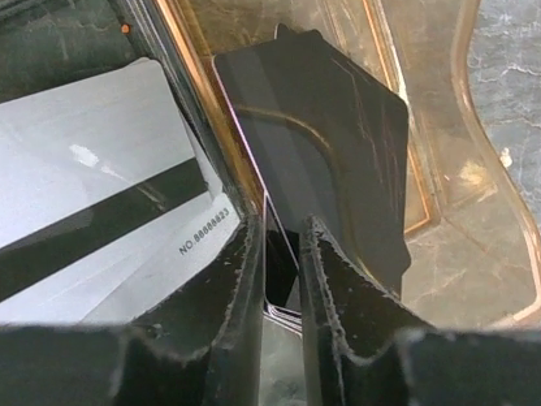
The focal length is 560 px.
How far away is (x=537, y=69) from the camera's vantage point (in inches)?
9.01

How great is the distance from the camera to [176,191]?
178 mm

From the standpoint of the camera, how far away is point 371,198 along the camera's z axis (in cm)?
16.9

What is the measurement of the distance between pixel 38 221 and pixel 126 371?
4.93 inches

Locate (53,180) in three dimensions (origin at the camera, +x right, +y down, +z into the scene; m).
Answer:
(-0.059, -0.006, 0.154)

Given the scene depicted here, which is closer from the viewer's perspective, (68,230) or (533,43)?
(68,230)

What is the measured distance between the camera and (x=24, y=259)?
150 millimetres

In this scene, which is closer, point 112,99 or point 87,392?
point 87,392

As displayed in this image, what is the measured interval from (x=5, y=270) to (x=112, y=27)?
0.264 ft

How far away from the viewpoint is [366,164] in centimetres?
16.7

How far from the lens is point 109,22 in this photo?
176mm

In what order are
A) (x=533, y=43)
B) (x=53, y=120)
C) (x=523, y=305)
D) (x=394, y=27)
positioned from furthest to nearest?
(x=523, y=305), (x=533, y=43), (x=394, y=27), (x=53, y=120)

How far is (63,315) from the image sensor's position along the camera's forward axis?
157mm

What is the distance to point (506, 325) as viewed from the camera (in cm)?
28.2

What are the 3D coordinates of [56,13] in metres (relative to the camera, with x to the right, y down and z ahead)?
(-0.066, -0.058, 0.171)

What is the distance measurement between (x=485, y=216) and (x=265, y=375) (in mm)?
123

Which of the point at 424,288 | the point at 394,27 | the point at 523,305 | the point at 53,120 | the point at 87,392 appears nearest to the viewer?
the point at 87,392

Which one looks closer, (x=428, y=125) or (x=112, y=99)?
(x=112, y=99)

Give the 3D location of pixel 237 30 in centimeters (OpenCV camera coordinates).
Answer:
(-1.1, -5.9, 18.8)

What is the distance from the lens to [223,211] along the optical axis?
0.188 m

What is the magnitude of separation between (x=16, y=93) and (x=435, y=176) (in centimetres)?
16.3

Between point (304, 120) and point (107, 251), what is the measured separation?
68mm

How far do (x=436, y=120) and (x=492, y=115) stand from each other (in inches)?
1.09
